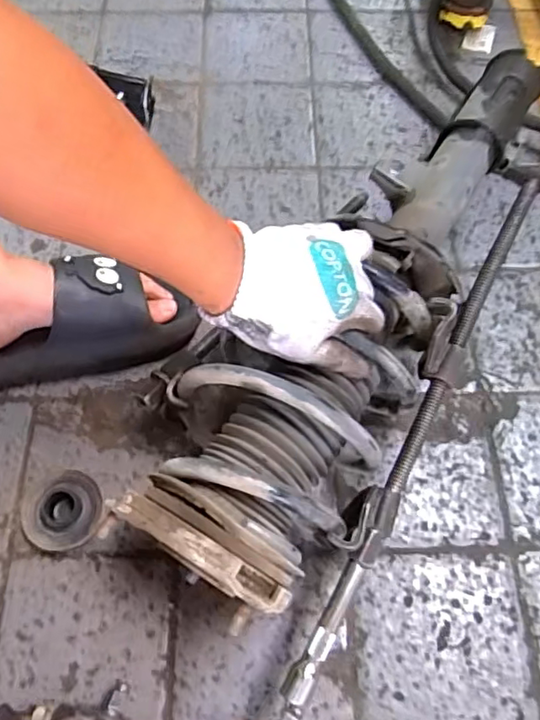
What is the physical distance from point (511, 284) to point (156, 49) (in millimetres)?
593

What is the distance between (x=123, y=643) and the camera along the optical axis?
0.512 m

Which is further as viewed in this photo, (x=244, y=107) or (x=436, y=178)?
(x=244, y=107)

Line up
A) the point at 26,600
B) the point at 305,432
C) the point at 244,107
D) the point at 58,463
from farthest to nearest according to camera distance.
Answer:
the point at 244,107 > the point at 58,463 > the point at 26,600 > the point at 305,432

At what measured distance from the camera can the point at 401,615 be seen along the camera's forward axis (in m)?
0.528

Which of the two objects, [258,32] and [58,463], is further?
[258,32]

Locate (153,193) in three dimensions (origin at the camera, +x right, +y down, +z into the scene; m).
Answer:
(-0.065, -0.093, 0.328)

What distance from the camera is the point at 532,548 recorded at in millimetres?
555

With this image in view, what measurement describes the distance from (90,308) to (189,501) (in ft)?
0.812

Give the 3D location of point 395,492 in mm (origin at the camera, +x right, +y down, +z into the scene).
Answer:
(99, 104, 468)

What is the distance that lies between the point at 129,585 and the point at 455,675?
0.292 metres

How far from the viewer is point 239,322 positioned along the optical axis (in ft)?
1.367

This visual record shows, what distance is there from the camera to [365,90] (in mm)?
801

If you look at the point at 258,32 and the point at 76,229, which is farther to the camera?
the point at 258,32

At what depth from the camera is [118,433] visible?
59.7cm

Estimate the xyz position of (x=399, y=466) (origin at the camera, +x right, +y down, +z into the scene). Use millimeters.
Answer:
(104, 85, 475)

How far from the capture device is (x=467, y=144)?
1.909 feet

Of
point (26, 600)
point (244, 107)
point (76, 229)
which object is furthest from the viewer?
point (244, 107)

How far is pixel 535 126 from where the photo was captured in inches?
29.57

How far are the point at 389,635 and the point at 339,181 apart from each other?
0.511 metres

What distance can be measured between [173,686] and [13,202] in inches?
16.22

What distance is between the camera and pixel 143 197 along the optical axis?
1.059 feet

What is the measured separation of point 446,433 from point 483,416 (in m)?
0.046
